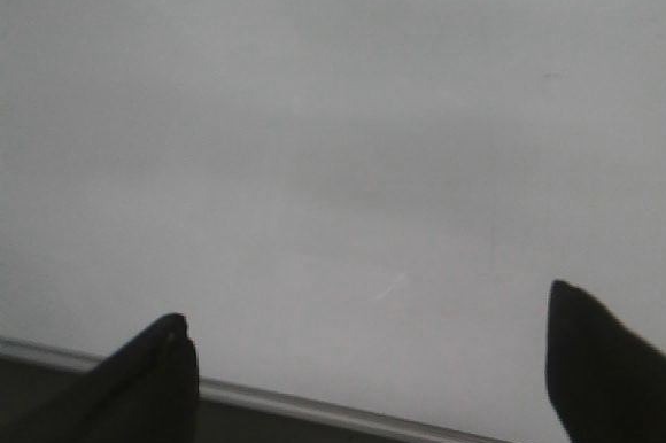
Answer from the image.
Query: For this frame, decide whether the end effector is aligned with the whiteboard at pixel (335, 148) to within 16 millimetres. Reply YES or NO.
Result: NO
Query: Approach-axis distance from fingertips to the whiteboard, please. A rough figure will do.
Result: around 220 millimetres
